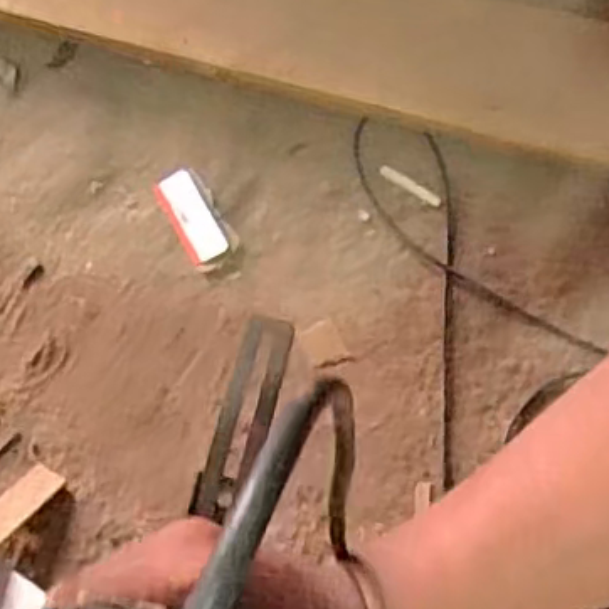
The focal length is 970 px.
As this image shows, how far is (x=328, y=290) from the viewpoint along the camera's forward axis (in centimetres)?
144.2

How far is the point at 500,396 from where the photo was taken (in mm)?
1383

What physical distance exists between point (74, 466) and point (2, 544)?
12.9 centimetres

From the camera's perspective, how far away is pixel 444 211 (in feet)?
4.82

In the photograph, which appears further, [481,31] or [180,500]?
[481,31]

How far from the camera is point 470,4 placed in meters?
1.49

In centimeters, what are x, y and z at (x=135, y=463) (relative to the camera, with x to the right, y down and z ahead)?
(-22.9, 21.4, 135.0)

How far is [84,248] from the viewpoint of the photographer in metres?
1.47

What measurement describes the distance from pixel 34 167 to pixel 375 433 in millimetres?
660

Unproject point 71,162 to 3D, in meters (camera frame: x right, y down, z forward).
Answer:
(-0.359, -0.220, 1.497)

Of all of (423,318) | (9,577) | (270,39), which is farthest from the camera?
(270,39)

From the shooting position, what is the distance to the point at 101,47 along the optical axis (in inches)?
60.33

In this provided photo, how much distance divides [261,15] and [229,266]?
0.45 metres

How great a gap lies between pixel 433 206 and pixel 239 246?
0.988 ft

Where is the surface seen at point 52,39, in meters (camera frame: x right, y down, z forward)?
(-0.409, -0.431, 1.563)

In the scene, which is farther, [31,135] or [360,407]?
[31,135]

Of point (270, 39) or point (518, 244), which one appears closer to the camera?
point (518, 244)

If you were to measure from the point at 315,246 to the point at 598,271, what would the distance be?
42.5 centimetres

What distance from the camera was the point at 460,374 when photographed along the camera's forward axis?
140.1cm

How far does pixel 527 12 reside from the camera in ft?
4.89

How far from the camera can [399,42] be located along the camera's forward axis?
1.55 meters

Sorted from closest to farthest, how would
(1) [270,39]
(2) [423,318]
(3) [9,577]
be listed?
(3) [9,577] → (2) [423,318] → (1) [270,39]

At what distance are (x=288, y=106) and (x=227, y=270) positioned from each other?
0.28m
